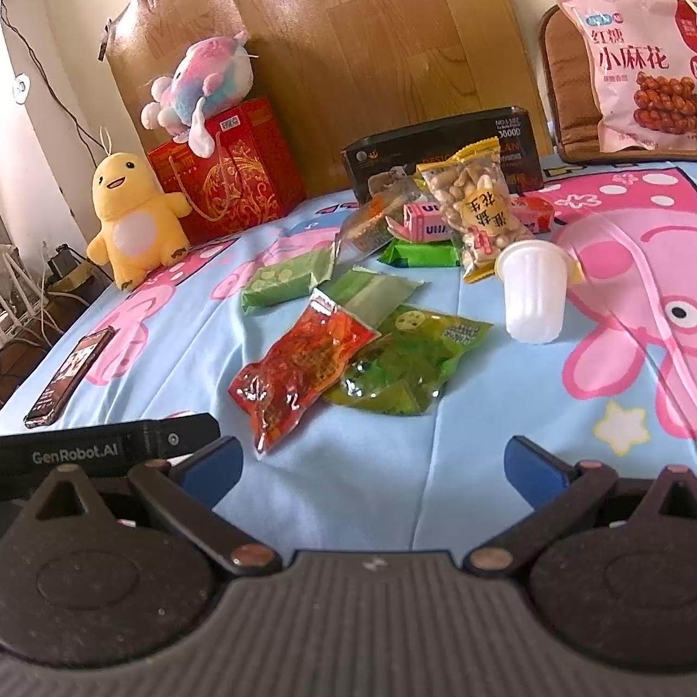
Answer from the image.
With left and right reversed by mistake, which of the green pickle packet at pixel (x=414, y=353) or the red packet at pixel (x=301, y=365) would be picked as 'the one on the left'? the green pickle packet
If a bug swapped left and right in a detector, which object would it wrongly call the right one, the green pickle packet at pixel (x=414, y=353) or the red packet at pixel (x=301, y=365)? the red packet
